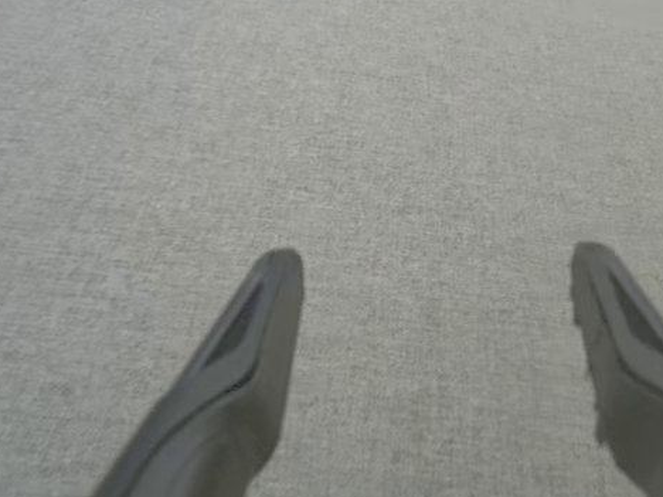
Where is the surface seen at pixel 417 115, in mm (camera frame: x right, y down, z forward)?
(31, -48, 248)

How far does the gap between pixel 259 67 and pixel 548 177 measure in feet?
0.368

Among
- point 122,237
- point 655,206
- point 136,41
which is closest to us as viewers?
point 122,237

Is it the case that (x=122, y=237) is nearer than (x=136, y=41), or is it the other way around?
(x=122, y=237)

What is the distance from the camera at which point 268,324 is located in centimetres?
9.2

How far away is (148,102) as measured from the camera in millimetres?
238

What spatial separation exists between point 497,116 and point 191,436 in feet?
0.669

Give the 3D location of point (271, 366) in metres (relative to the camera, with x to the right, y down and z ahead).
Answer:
(-0.007, 0.014, 0.089)

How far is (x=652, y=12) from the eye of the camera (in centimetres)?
34.0

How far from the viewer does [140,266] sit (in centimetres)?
19.6

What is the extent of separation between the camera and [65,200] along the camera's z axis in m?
0.208

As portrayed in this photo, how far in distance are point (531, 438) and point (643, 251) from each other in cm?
8.0

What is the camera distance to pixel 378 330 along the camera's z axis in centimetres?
18.9

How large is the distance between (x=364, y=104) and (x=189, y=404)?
0.184 metres

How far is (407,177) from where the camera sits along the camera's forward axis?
0.741 ft

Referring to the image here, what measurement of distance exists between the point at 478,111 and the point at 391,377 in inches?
4.63

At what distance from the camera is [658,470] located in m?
0.073

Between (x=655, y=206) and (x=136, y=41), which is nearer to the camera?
(x=655, y=206)

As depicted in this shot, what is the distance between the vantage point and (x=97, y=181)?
214 mm

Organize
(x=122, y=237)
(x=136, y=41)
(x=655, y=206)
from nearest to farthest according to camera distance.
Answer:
(x=122, y=237), (x=655, y=206), (x=136, y=41)

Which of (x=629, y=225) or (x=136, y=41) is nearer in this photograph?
(x=629, y=225)

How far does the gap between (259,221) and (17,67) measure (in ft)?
0.348

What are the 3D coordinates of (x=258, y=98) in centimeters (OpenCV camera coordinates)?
(-2.5, -5.3, 24.6)
